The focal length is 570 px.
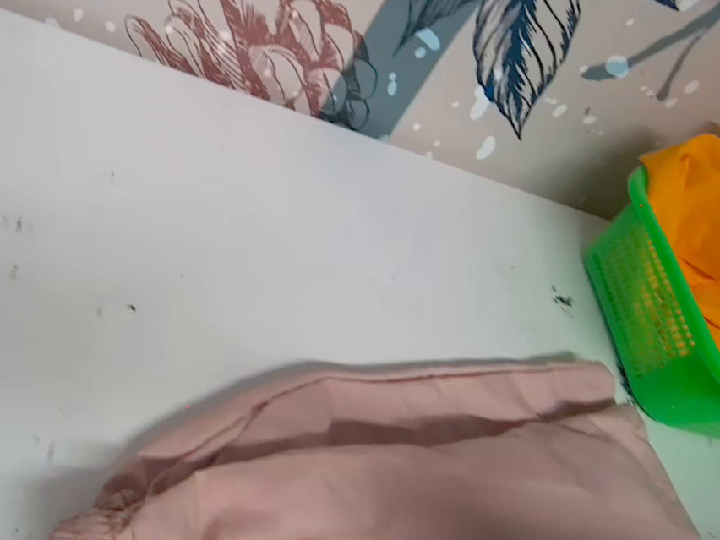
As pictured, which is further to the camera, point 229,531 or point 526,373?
point 526,373

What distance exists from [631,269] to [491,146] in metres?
0.180

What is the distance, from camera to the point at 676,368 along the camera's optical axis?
0.603 m

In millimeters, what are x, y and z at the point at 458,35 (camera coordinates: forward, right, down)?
(595, 83, -209)

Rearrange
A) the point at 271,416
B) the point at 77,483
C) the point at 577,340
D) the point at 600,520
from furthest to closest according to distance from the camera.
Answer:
1. the point at 577,340
2. the point at 600,520
3. the point at 271,416
4. the point at 77,483

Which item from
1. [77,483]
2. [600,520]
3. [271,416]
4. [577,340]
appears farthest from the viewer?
[577,340]

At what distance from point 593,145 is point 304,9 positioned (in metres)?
0.374

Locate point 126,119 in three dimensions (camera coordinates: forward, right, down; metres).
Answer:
(0.462, -0.202, -0.123)

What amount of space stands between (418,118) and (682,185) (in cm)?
25.3

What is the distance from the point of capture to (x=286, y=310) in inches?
18.12

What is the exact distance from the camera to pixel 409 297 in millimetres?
548

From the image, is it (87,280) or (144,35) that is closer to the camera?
(87,280)

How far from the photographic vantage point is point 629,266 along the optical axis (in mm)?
665

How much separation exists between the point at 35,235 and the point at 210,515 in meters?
0.215

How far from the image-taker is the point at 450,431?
1.603ft

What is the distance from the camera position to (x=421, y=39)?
590 mm

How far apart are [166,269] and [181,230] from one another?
3.9 centimetres

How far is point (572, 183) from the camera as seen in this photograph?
78.3cm

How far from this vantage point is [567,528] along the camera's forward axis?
496 millimetres

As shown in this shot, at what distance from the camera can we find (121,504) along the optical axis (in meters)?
0.304

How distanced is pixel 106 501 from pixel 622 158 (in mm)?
673

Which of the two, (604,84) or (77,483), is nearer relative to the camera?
(77,483)

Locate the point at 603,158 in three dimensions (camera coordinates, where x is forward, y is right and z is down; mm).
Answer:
(760, 259, -119)
